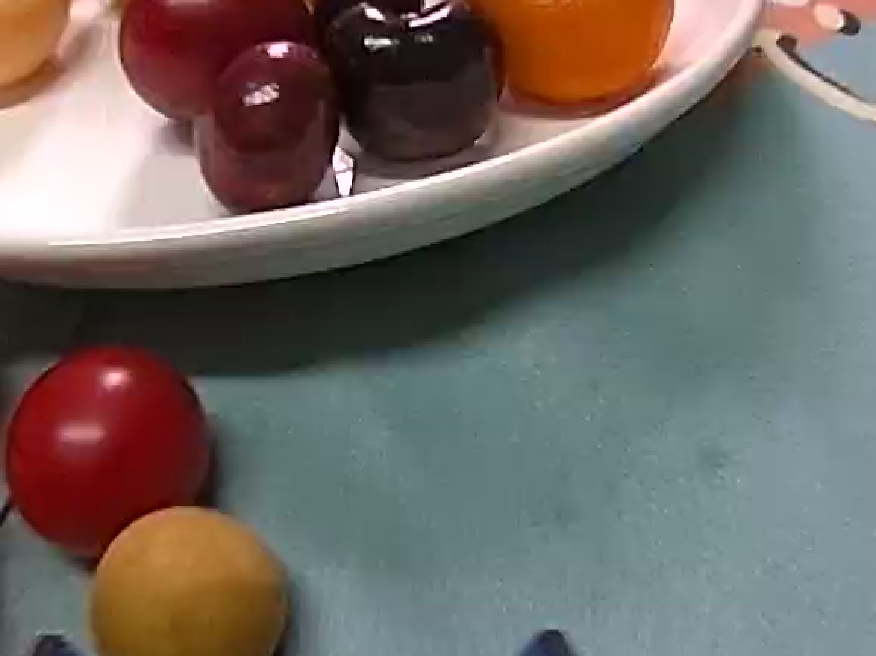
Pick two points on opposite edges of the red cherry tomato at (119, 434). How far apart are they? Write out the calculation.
Actual span ≈ 3.2 cm
Edges: (9, 496), (194, 392)
Apparent span = √((194 − 9)² + (496 − 392)²) = 212 px
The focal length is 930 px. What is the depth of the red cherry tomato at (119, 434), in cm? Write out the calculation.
Distance from the camera = focal length × actual span / apparent span = 930 × 3.2 / 212 = 14.0 cm
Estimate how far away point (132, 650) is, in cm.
11.6
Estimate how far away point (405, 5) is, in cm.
18.4
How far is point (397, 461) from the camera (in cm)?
14.9
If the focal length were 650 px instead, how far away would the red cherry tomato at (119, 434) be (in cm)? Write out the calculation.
Distance from the camera = focal length × actual span / apparent span = 650 × 3.2 / 212 = 9.8 cm
